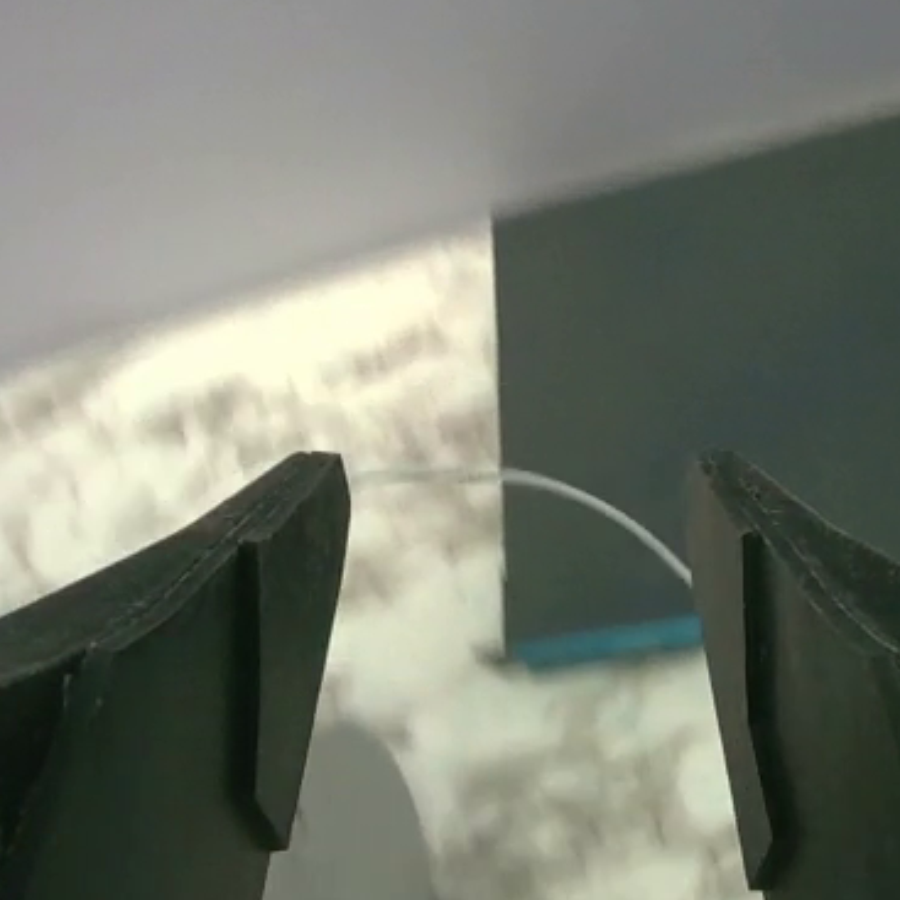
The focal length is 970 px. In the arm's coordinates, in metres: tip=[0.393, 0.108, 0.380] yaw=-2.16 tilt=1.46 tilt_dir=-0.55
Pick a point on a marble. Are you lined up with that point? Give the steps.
Marble: pixel (572, 790)
Where the gripper would land if it went straight down: (783, 793)
Offset right in the picture ≈ -0.108 m
Offset up in the picture ≈ 0.013 m
Picture right, in the arm's axes = (cos(yaw), sin(yaw)) = (cos(-2.16), sin(-2.16)) = (-0.556, -0.831)
Picture up, in the arm's axes = (-sin(yaw), cos(yaw)) = (0.831, -0.556)
Move = offset right × picture right + offset up × picture up = -0.108 × (-0.556, -0.831) + 0.013 × (0.831, -0.556) = (0.071, 0.083) m
New position = tip + move = (0.393, 0.108) + (0.071, 0.083) = (0.464, 0.191) m
Length of the move = √(0.071² + 0.083²) = 0.109 m
Lined up (within 0.02 m)? 0.109 ≥ 0.02, so no
